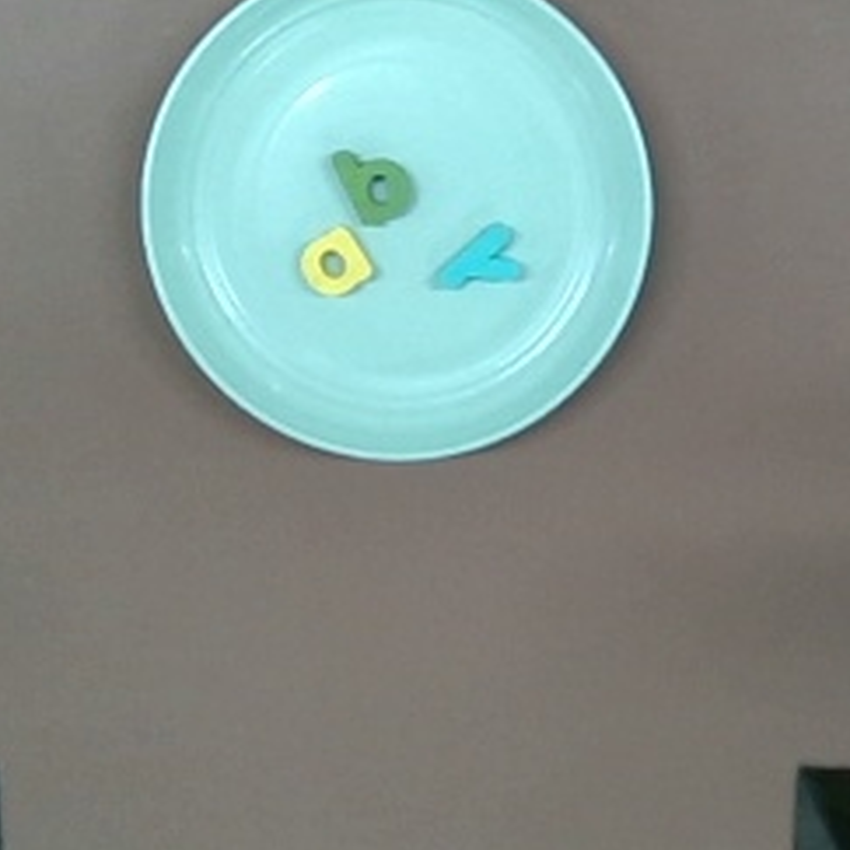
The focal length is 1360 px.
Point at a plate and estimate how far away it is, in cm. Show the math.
Pixel: (400, 183)
Opposite edges: (216, 27), (575, 386)
Size in pixels = √((575 - 216)² + (386 - 27)²) = 508 px
True size ≈ 19.9 cm
Distance from the camera = focal length · true size / size in pixels = 1360 · 19.9 / 508 = 53.3 cm
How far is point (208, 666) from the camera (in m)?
0.581
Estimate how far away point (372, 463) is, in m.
0.569
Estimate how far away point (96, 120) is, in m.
0.547
